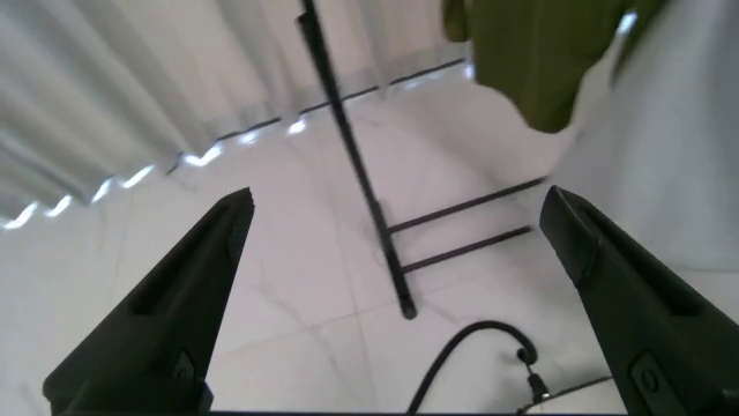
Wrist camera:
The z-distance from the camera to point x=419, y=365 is 1.0 meters.
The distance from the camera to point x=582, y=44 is 0.6 meters.
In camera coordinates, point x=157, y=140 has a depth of 1.5 meters.
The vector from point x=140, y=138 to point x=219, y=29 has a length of 0.5 meters.
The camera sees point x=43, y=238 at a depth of 1.5 meters.
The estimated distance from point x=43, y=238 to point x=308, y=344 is 1.2 meters.
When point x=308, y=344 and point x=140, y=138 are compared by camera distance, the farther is point x=140, y=138.
